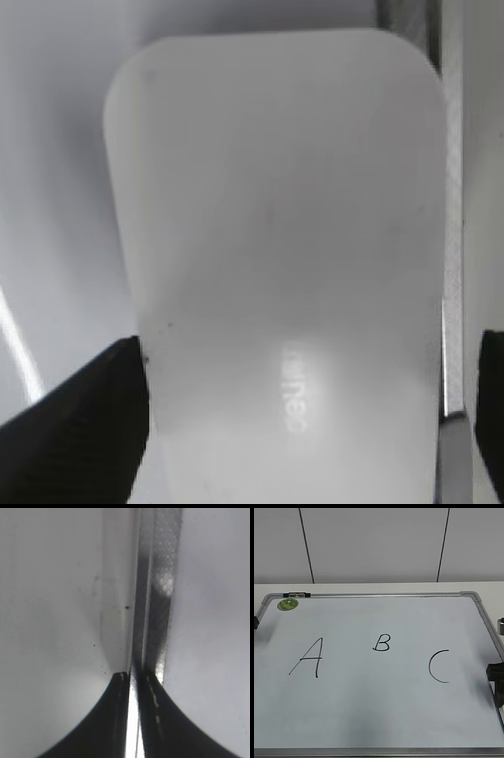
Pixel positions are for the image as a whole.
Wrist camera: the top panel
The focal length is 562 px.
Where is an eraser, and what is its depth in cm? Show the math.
Location: (281, 217)
Edge pixels: (131, 289), (441, 289)
Apparent size = 441 - 131 = 310 px
True size ≈ 6.1 cm
Distance = focal length · true size / apparent size = 562 · 6.1 / 310 = 11.1 cm
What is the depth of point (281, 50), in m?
0.09
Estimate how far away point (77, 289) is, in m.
0.15
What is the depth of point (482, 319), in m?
0.16
